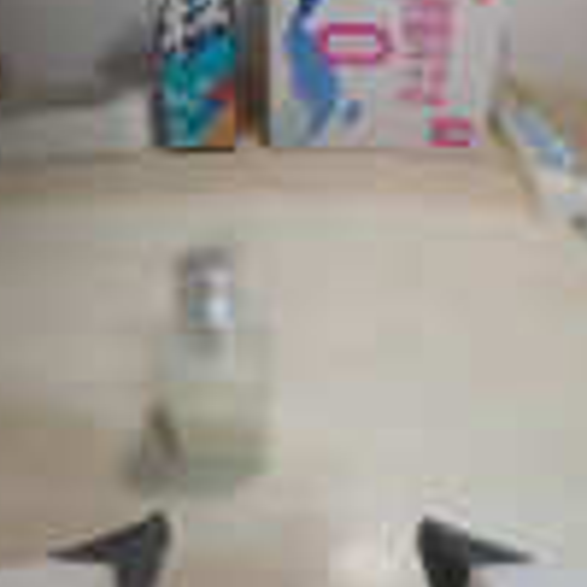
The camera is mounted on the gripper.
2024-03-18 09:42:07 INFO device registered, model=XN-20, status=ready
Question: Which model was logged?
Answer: XN-20

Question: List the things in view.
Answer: A clear bottle, a blue patterned carton, a white box with pink and blue print, a power strip, a white object at the left and two gripper tips.

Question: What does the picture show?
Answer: A clear bottle with a silver top stands on a light wooden surface, with boxes and a power strip behind it and gripper tips at the bottom edge.

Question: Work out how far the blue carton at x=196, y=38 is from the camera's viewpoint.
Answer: 16.7 inches

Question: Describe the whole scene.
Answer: A clear bottle with a silver top and pale liquid inside stands on a light wood-grain surface. Behind it are a colorful carton, a white box with pink and blue print, and a white power strip. Two dark gripper tips show at the bottom of the slightly blurry view.

